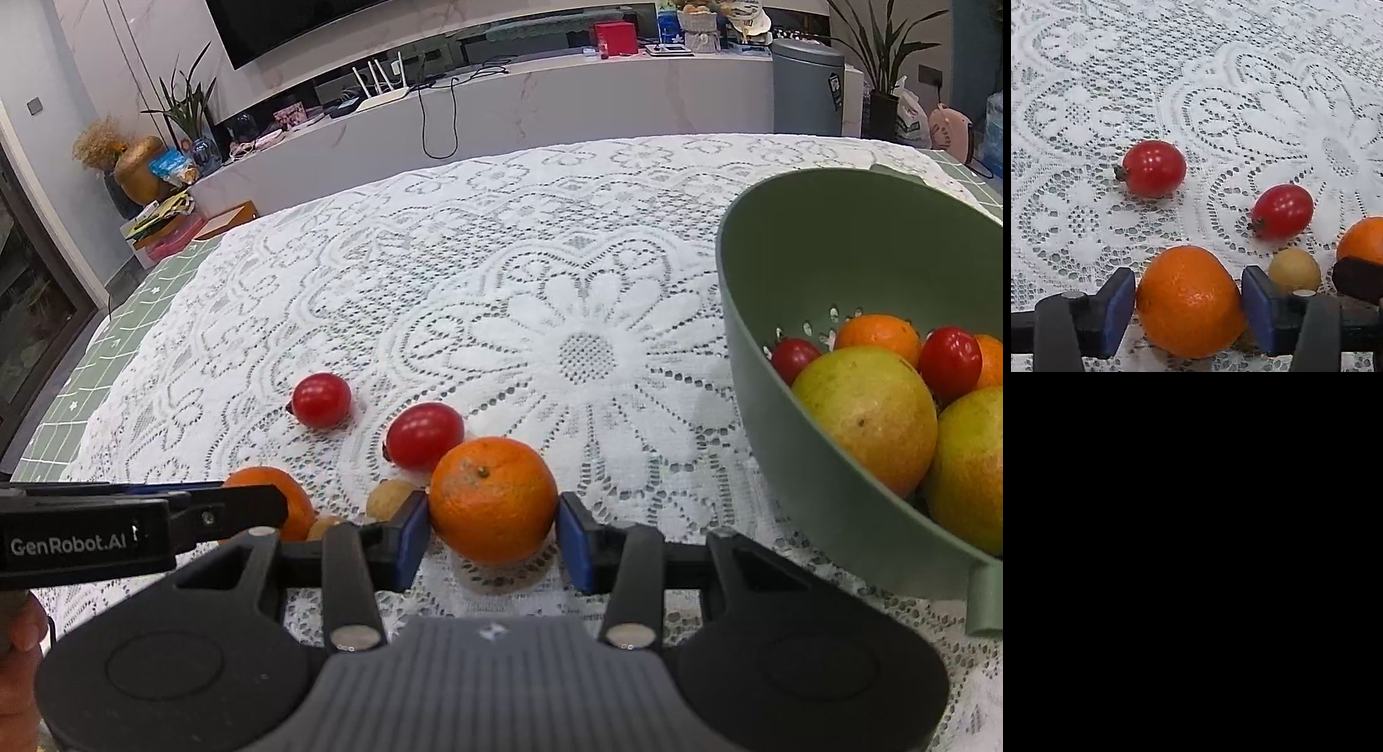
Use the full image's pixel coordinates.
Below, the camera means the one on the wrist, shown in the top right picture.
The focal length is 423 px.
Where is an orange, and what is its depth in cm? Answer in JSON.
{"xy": [1189, 300], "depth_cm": 14.0}
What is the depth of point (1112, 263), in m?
0.196
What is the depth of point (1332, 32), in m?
0.423
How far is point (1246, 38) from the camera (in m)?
0.354
